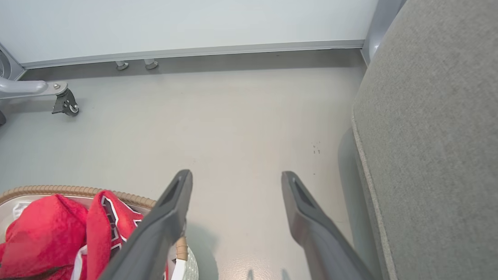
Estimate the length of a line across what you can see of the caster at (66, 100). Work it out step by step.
Physical span ≈ 6.1 cm
Edge pixels: (65, 113), (68, 89)
Span in pixels = √((68 − 65)² + (113 − 89)²) = 24 px
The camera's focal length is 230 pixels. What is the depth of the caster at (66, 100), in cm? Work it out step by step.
Depth = focal length × physical span / span in pixels = 230 × 6.1 / 24 = 58.5 cm
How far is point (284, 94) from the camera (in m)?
0.520
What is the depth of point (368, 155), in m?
0.263
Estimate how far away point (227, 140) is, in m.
0.468
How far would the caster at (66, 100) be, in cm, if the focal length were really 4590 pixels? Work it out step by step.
Depth = focal length × physical span / span in pixels = 4590 × 6.1 / 24 = 1166.6 cm
